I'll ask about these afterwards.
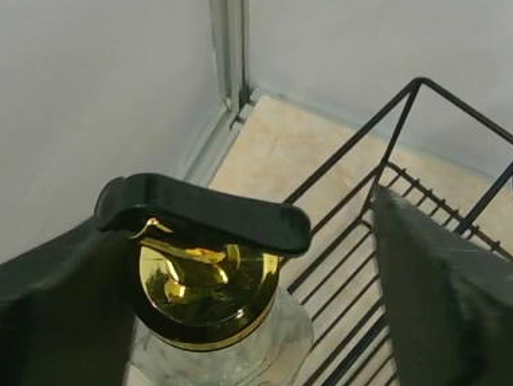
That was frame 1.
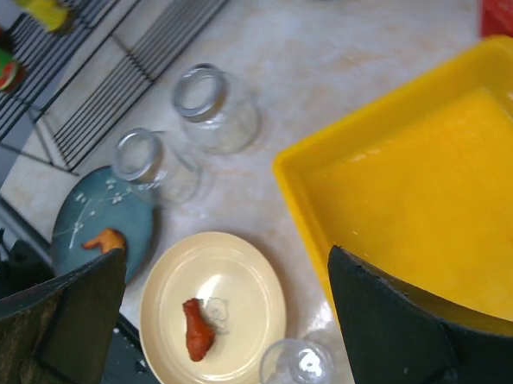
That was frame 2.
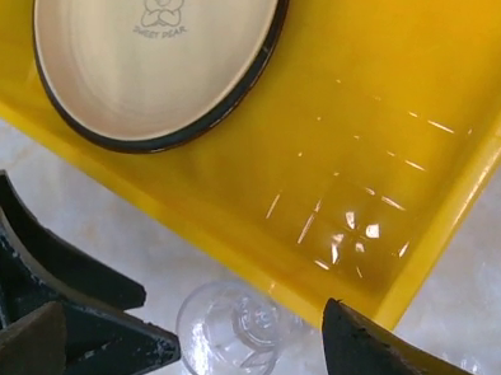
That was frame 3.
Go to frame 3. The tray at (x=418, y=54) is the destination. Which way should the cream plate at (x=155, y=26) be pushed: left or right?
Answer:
right
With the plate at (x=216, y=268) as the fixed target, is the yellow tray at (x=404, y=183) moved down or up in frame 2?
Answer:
down
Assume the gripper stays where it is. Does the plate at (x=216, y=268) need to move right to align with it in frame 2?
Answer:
yes
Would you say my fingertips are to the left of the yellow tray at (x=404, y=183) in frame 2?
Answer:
yes
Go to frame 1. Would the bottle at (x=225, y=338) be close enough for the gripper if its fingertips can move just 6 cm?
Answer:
yes
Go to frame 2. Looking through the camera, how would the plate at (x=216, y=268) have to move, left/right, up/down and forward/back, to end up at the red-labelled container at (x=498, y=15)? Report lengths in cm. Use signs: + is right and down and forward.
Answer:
+26.8, -25.4, -12.0
